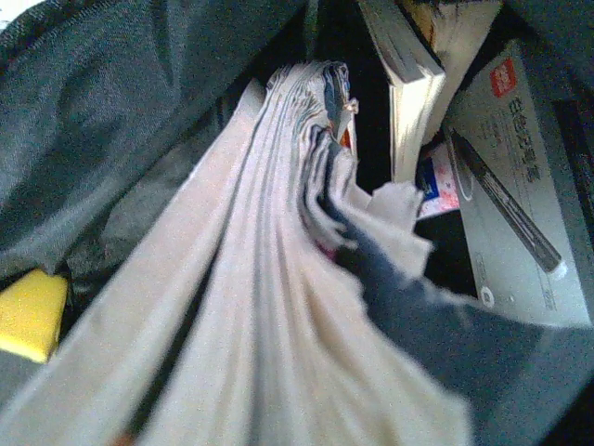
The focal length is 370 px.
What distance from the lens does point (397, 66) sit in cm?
17.7

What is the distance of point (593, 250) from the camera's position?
0.489 feet

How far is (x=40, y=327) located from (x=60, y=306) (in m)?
0.012

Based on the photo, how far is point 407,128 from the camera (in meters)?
0.194

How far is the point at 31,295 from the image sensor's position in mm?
158

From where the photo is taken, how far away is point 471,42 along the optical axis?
17.3 cm

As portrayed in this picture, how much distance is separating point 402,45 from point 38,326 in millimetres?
210

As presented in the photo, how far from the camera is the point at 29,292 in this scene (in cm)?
15.9

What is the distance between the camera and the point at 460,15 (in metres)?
0.163

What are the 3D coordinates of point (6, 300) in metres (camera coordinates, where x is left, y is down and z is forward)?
(0.124, 0.031, 0.154)

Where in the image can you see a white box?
(520,214)

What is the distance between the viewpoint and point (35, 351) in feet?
0.486

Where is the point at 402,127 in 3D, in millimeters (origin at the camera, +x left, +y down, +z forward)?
(-56, -53, 193)

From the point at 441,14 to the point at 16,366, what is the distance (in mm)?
239

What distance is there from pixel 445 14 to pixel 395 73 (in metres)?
0.032
